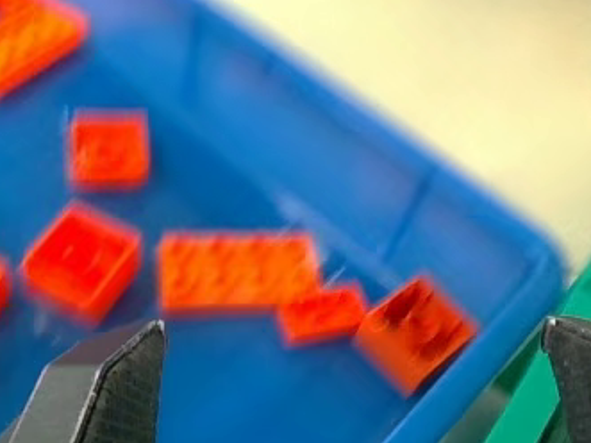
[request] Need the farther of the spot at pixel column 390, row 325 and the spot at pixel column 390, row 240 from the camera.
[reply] the spot at pixel column 390, row 240
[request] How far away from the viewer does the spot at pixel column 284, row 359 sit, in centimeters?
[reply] 24.3 centimeters
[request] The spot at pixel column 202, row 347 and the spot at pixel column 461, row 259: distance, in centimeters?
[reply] 10.3 centimeters
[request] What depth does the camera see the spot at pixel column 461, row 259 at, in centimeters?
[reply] 26.9 centimeters
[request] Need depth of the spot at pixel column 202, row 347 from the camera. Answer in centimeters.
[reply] 24.1 centimeters
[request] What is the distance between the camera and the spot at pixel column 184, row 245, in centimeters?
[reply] 25.8 centimeters
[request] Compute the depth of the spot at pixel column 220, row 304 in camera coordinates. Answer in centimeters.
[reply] 24.8 centimeters
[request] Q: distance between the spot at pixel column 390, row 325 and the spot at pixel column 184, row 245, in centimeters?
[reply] 8.0 centimeters
